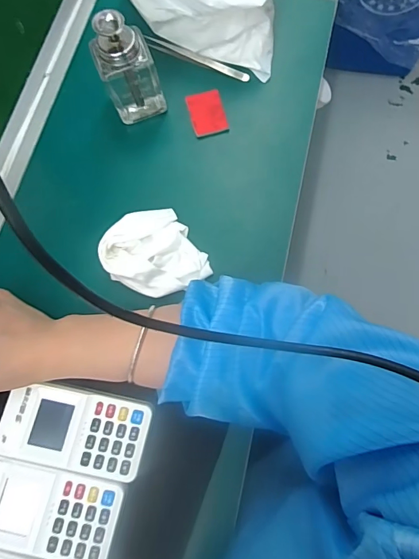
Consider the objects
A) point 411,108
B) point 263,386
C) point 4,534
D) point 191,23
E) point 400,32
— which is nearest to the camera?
point 263,386

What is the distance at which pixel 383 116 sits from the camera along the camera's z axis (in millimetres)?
1228

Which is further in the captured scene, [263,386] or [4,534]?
[4,534]

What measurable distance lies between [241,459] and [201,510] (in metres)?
0.050

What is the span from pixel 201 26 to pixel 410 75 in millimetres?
1133

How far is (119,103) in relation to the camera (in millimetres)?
431

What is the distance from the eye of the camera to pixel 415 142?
4.045 ft

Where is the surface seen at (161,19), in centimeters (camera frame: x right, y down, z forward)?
(-5.3, -28.7, 42.0)

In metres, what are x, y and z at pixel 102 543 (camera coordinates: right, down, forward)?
(-0.080, 0.201, 0.342)

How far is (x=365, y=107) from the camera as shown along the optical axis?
1239 millimetres

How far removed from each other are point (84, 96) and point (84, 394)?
32.7cm

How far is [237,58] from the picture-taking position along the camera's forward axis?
0.446 metres

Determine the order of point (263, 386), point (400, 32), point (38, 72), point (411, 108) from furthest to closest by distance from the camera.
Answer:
point (411, 108)
point (400, 32)
point (38, 72)
point (263, 386)

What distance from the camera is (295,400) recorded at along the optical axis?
0.917 feet

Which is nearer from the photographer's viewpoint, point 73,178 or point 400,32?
point 73,178

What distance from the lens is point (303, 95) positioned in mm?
441

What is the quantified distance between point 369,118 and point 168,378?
122.3 cm

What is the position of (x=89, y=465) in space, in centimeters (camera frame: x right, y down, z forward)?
(-9.5, 14.8, 35.4)

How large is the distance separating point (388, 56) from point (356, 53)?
0.726 feet

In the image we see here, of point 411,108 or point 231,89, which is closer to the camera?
point 231,89

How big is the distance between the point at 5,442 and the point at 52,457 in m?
0.040

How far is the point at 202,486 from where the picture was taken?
14.51 inches

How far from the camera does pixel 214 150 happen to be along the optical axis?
441mm
